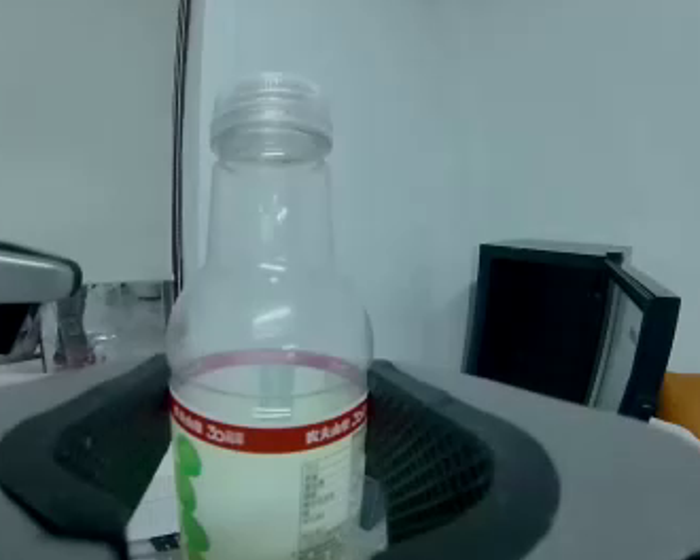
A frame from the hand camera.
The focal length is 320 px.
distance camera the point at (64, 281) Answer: 14.8 cm
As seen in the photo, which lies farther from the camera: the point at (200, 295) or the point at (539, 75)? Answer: the point at (539, 75)
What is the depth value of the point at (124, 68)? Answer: 65.7 cm
